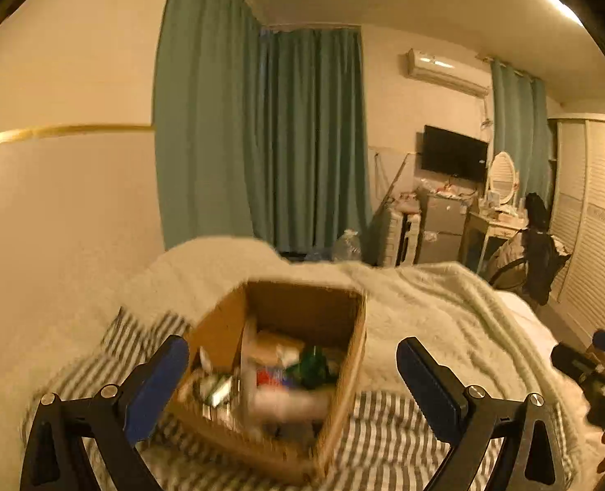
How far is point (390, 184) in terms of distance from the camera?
219.5 centimetres

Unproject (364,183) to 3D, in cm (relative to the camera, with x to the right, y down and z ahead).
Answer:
(55.9, -56.7, 219.4)

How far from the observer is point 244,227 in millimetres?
1737

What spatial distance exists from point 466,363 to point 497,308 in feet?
0.74

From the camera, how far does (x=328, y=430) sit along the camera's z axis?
0.19 meters

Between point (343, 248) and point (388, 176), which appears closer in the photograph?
point (343, 248)

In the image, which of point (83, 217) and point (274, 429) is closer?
point (274, 429)

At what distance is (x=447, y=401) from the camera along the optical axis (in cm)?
6.1

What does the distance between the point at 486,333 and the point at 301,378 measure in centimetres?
51.3

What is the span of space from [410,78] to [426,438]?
2.60 meters

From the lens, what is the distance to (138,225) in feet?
2.33

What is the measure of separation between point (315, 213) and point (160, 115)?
5.786 ft

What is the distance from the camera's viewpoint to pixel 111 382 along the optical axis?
0.29 m

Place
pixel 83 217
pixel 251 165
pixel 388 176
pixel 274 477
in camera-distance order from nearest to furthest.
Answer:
pixel 274 477 < pixel 83 217 < pixel 251 165 < pixel 388 176

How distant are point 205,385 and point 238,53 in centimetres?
190.5

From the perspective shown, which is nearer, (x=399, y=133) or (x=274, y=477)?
(x=274, y=477)

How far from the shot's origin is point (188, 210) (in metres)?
1.11

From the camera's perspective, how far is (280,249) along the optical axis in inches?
100.02

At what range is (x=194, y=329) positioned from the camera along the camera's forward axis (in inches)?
12.79

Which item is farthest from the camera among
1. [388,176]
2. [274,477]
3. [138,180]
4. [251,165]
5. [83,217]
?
[388,176]

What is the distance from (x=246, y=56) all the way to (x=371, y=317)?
1990mm

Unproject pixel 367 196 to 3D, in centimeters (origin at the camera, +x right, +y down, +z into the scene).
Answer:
(59.2, -45.1, 222.4)

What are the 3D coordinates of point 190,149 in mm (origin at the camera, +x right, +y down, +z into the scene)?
(-523, -469, 1060)
